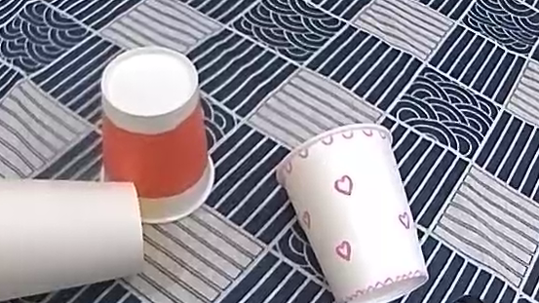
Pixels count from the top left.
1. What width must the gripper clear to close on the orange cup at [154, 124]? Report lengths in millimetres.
roughly 57 mm
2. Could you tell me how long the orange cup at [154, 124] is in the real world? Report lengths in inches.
roughly 4.1 in
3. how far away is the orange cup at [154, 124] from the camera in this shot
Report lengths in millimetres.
roughly 311 mm
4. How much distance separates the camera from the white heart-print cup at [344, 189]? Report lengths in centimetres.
roughly 30.8 cm
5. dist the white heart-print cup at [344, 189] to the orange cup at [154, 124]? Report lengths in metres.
roughly 0.106 m
